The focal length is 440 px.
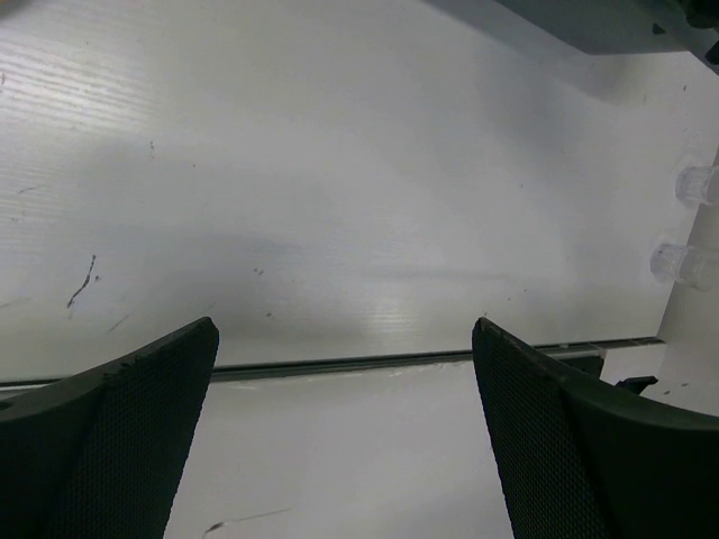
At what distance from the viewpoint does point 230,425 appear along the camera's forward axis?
382 millimetres

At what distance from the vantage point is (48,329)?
29.9cm

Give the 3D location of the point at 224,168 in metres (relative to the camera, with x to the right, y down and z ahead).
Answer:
(-0.101, -0.078, 0.328)

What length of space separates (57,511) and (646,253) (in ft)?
2.50

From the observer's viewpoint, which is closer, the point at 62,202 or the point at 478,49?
the point at 62,202

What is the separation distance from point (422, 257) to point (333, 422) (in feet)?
0.61

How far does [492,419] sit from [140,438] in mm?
91

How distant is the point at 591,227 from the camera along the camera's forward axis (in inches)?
22.51

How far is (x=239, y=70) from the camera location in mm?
316

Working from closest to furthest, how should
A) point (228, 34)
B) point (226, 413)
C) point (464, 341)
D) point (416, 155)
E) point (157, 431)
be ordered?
point (157, 431)
point (228, 34)
point (226, 413)
point (416, 155)
point (464, 341)

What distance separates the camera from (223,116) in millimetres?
318

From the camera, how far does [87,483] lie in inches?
3.08

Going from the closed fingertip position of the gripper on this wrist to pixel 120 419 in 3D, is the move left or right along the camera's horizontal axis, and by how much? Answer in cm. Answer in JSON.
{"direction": "left", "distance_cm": 4.3}

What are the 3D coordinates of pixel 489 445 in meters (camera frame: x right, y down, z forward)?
(0.172, 0.227, 0.581)

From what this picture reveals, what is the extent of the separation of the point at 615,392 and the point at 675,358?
83.5 centimetres

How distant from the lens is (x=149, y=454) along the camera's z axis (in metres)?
0.10

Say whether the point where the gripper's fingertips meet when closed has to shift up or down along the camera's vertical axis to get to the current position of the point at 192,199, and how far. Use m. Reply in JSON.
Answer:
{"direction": "up", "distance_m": 0.071}

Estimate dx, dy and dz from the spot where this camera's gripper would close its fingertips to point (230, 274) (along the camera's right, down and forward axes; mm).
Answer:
(-97, -16, 202)

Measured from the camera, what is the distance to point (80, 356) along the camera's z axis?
0.31m

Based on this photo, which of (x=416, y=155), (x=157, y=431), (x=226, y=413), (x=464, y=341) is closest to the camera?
(x=157, y=431)

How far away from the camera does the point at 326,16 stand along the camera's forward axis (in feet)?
1.10

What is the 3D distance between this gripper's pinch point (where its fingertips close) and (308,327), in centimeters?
25.6

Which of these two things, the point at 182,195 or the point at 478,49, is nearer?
the point at 182,195

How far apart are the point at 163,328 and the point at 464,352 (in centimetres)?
32.9

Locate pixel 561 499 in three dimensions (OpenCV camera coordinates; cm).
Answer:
(3.8, 4.2, 8.2)

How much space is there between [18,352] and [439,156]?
0.37m

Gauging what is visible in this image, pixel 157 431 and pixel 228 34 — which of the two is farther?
pixel 228 34
